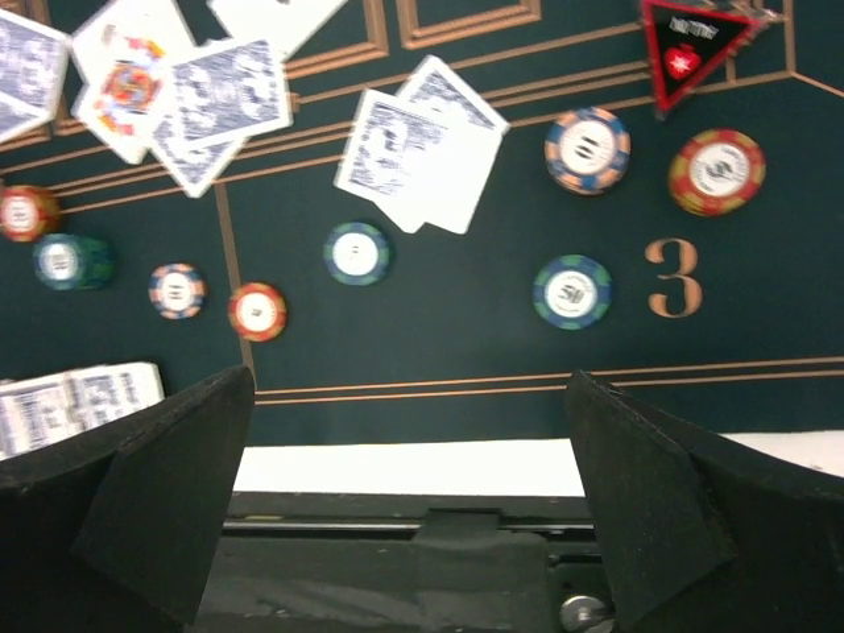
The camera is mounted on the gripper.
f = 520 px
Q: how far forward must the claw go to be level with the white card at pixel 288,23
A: 0.27 m along the approach axis.
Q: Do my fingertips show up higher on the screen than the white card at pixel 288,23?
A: No.
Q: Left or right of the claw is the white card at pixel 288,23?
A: Should be left.
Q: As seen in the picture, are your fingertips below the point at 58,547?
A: No.
